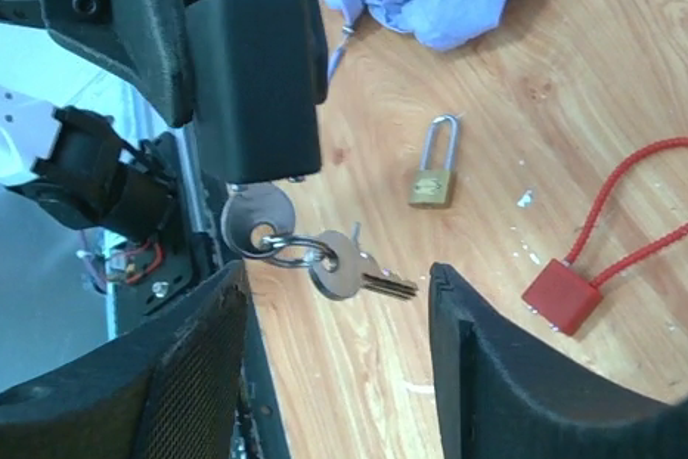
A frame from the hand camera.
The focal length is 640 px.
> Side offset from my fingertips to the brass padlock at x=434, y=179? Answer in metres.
0.054 m right
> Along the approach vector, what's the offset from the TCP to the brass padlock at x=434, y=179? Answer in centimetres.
roughly 21.9 cm
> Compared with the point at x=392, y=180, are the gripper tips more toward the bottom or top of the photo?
bottom
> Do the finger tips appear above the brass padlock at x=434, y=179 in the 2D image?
no
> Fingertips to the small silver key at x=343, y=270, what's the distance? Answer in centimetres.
roughly 2.3 cm
